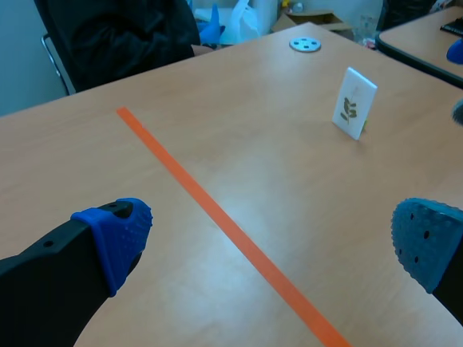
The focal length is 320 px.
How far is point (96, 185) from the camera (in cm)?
41.7
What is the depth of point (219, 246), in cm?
36.5
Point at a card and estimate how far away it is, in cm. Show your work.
Pixel: (357, 95)
Opposite edges: (344, 131), (363, 77)
Span in pixels = √((363 − 344)² + (131 − 77)²) = 57 px
True span ≈ 8.8 cm
Distance from the camera = focal length × true span ÷ span in pixels = 320 × 8.8 ÷ 57 = 49.4 cm
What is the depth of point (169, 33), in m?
0.81
